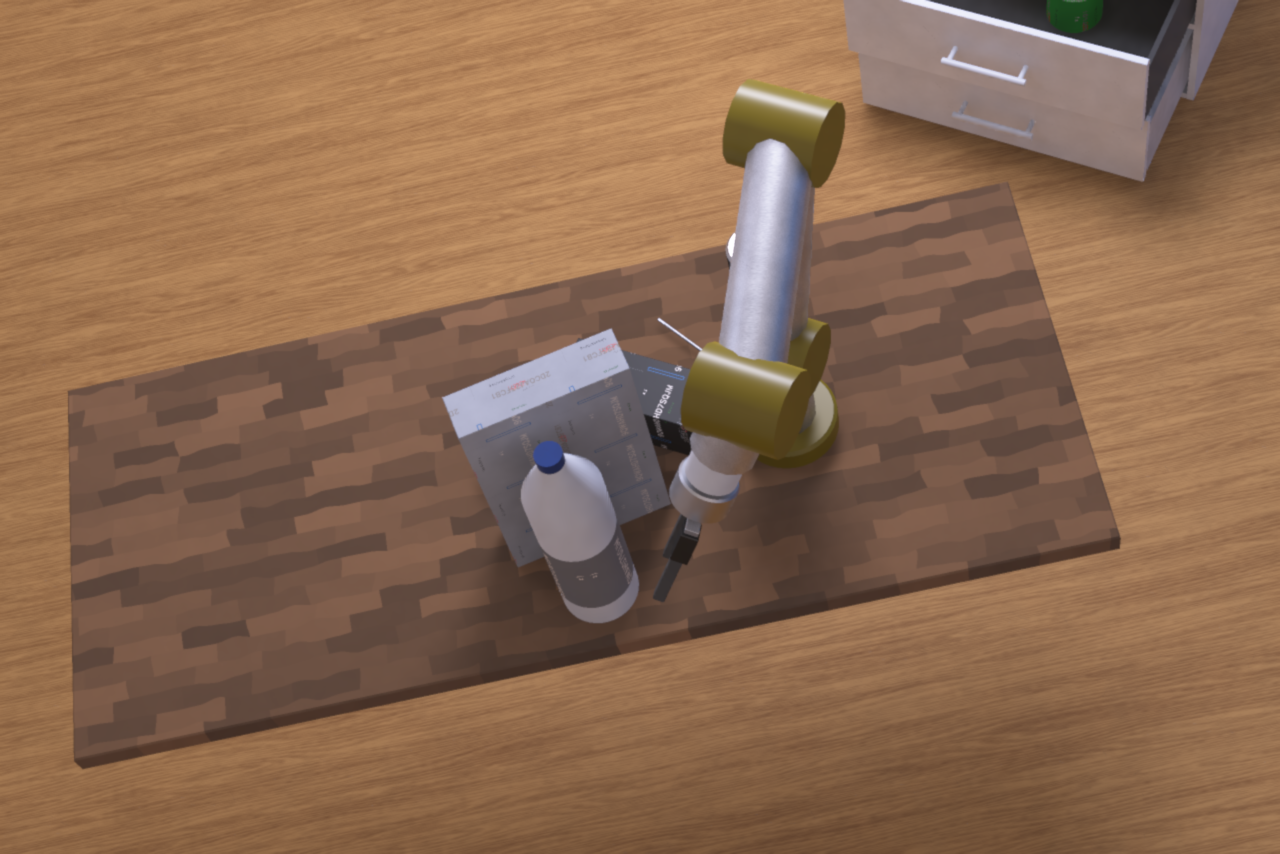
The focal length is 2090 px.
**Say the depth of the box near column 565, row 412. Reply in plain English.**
It's 2.18 metres away.

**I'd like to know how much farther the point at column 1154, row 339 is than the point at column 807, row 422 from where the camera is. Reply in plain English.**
My estimate is 0.78 metres.

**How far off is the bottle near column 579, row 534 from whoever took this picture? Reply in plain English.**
It's roughly 2.17 metres from the lens.

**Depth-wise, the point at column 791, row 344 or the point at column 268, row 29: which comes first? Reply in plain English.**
The point at column 791, row 344 is in front.

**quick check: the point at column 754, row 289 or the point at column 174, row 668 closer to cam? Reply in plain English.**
The point at column 754, row 289 is the nearer one.

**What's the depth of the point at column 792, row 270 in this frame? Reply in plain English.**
Its depth is about 2.02 metres.

